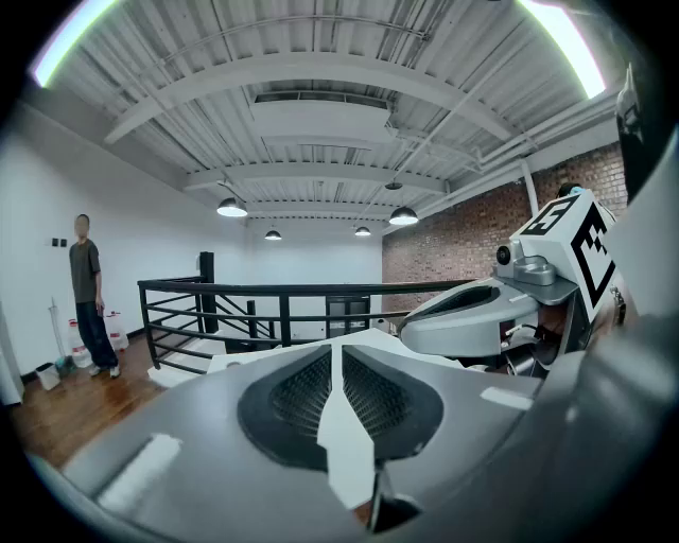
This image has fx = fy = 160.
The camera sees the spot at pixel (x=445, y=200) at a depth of 3.53 m.
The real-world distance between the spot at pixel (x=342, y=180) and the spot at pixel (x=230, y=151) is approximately 2.19 m.
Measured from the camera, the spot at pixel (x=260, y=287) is 1.03 m away.
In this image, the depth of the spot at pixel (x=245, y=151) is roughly 2.19 m.
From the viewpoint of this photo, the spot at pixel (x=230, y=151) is 2.09 m away.
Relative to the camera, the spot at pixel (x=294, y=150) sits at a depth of 2.38 m.
